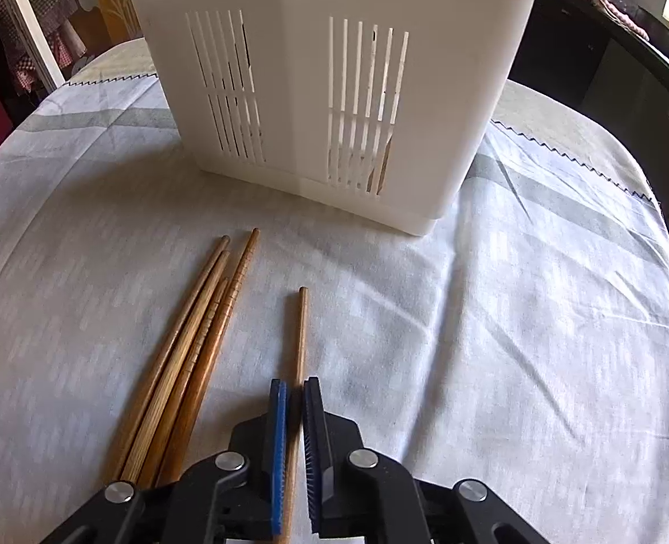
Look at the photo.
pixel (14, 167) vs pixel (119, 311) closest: pixel (119, 311)
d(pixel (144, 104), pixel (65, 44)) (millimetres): 1021
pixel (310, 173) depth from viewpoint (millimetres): 152
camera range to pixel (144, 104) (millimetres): 218
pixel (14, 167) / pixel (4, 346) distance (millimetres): 171
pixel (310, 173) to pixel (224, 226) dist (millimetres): 47
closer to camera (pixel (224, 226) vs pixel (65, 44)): pixel (224, 226)
